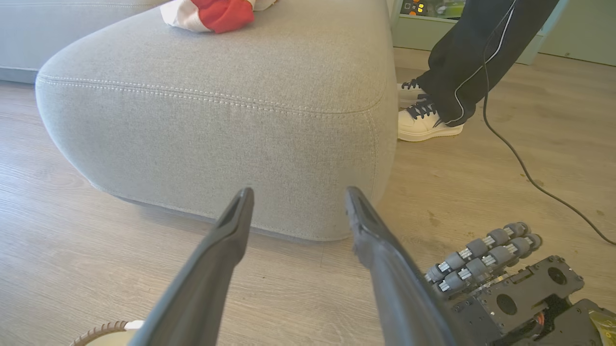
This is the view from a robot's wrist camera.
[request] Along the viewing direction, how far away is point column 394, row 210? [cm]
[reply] 58.0 cm
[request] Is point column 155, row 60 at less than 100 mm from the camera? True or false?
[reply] False
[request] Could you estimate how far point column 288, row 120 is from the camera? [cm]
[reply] 26.3 cm
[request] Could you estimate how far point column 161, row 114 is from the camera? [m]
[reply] 0.287 m
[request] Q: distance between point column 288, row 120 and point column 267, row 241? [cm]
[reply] 33.1 cm
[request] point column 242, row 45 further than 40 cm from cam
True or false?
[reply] False
